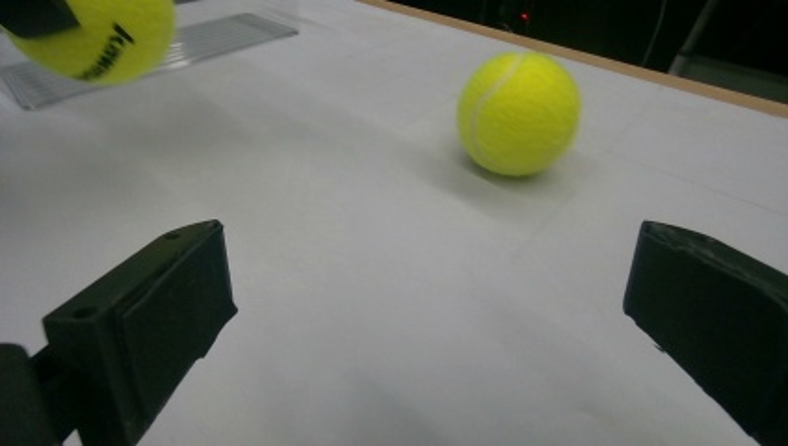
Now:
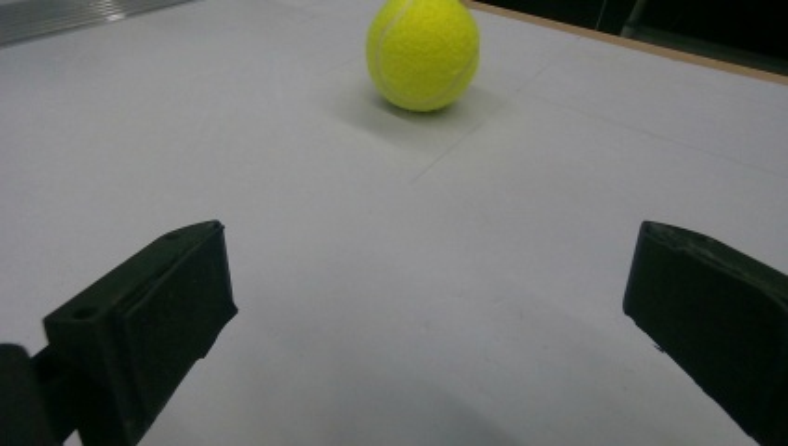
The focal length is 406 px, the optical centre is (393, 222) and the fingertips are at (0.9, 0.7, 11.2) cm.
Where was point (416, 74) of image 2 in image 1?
[517, 144]
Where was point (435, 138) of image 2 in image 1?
[528, 207]
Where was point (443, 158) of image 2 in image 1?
[539, 233]
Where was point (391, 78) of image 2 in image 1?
[486, 145]
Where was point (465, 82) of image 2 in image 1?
[563, 150]
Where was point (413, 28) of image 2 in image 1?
[517, 97]
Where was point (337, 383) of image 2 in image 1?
out of view
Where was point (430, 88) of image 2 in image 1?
[529, 157]
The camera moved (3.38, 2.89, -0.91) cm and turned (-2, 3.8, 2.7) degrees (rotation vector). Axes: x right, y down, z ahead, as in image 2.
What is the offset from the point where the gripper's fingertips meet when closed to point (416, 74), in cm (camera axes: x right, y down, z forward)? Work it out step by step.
Same point in image 1: (517, 144)
Lens distortion: small
Without the rotation = (517, 144) rotated by (2, -3.8, -2.7) degrees = (485, 126)
Disparity in x = 485 - 416 = 69 px
Pixels from centre = 485 - 393 = 92 px
Depth = (focal length × move right - pixels from centre × move ahead) / disparity = (406 × 3.38 - 92 × (-0.91)) / 69 = (1372.28 - (-83.72)) / 69 = 1456 / 69 = 21.1 cm
Right of the camera = (x - centre x) × depth / focal length = (416 - 393) × 21.1 / 406 = 1.2 cm
Down from the camera = (y - centre y) × depth / focal length = (74 - 222) × 21.1 / 406 = -7.7 cm
From the fingertips = (right, down, depth) - fingertips = (1.2, -7.7, 21.1) - (0.9, 0.7, 11.2) = (0.3, -8.4, 9.9) cm
If I closed now, would that point be between the fingertips? no
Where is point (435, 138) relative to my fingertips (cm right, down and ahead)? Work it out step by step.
Same point in image 1: (528, 207)
Lens distortion: small
Without the rotation = (528, 207) rotated by (2, -3.8, -2.7) degrees = (498, 188)
Disparity in x = 498 - 435 = 63 px
Pixels from centre = 498 - 393 = 105 px
Depth = (focal length × move right - pixels from centre × move ahead) / disparity = (406 × 3.38 - 105 × (-0.91)) / 63 = (1372.28 - (-95.55)) / 63 = 1467.83 / 63 = 23.3 cm
Right of the camera = (x - centre x) × depth / focal length = (435 - 393) × 23.3 / 406 = 2.4 cm
Down from the camera = (y - centre y) × depth / focal length = (138 - 222) × 23.3 / 406 = -4.8 cm
From the fingertips = (right, down, depth) - fingertips = (2.4, -4.8, 23.3) - (0.9, 0.7, 11.2) = (1.5, -5.5, 12.1) cm
If I closed now, would that point be between the fingertips? no
